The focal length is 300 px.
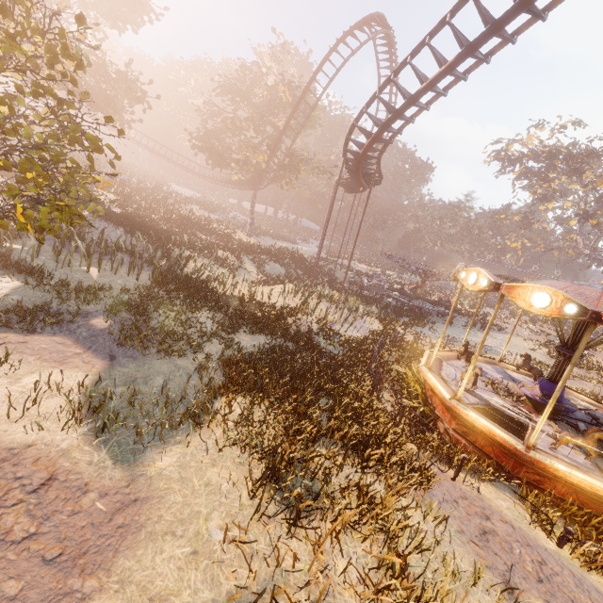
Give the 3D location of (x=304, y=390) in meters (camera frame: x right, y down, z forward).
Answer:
(0.09, 2.50, 8.46)

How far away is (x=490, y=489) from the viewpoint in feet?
23.7

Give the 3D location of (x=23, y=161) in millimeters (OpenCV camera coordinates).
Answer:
(-3378, -1698, 3658)

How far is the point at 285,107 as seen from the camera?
33.8 metres

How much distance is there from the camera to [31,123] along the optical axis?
4.91 m

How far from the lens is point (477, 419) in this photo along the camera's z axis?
26.7 feet

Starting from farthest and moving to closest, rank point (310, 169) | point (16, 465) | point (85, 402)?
point (310, 169) → point (85, 402) → point (16, 465)

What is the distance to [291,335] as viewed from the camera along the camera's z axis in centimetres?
1184

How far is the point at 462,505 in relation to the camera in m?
6.21

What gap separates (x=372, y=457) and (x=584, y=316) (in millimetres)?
5436

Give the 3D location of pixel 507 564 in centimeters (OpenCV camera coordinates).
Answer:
(334, 428, 489)

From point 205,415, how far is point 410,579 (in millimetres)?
3922

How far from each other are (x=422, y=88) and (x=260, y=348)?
12.2 metres

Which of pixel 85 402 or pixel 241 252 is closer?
pixel 85 402

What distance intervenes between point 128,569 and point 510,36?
1625cm

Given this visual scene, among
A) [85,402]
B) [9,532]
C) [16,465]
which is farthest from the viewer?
[85,402]

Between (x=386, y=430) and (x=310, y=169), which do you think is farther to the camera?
(x=310, y=169)

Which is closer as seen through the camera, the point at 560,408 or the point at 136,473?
the point at 136,473

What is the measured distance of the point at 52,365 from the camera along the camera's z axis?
6129 mm

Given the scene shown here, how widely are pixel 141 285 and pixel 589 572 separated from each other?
13.7 metres

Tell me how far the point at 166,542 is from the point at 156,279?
33.7 feet

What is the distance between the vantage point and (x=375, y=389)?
11.3 metres

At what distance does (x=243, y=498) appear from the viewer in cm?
439
